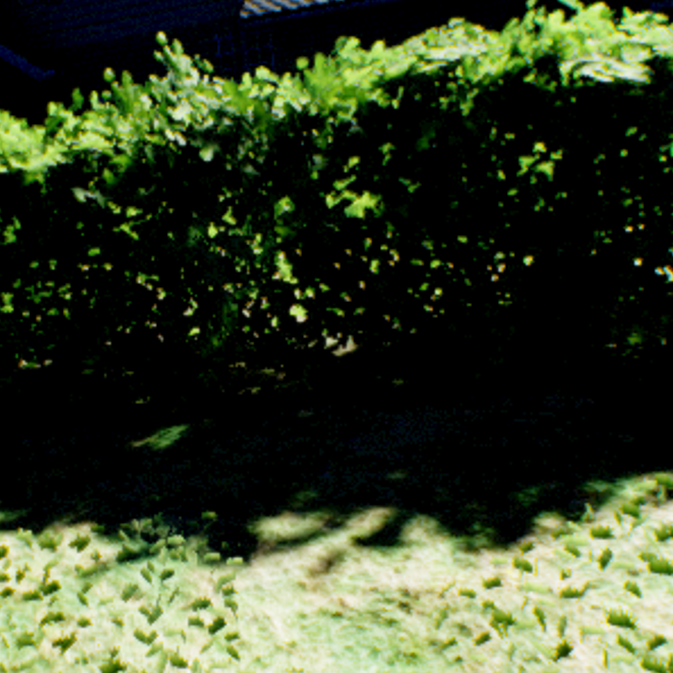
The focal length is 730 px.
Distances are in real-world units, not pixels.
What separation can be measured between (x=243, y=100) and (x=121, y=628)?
3480 millimetres

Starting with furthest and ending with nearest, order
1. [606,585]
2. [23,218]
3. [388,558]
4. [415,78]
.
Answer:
[23,218], [415,78], [388,558], [606,585]

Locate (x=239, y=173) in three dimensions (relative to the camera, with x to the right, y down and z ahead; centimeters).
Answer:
(-69, -108, 492)

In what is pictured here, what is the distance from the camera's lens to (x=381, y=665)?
306 cm

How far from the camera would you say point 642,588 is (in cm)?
330

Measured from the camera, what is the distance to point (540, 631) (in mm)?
3147

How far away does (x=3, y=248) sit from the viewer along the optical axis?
518 cm

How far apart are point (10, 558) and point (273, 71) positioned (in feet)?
39.8

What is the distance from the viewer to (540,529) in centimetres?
376

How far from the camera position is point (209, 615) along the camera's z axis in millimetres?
3334

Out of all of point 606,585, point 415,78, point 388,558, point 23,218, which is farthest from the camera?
point 23,218

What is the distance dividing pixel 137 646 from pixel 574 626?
6.23 ft

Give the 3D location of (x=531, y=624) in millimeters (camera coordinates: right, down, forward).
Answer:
(787, 1220, 3152)

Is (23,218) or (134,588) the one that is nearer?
(134,588)

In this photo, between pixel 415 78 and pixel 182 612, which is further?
pixel 415 78

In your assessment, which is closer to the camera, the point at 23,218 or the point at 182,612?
the point at 182,612

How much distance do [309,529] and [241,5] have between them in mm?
12133

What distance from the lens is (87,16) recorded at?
13.7 meters

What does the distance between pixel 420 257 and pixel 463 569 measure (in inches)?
103

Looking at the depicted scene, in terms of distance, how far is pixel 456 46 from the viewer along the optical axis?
16.0 ft

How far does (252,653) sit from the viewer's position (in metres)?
3.14

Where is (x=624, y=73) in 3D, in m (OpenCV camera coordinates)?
(1.58, -1.48, 4.65)

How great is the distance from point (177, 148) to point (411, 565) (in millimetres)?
3178
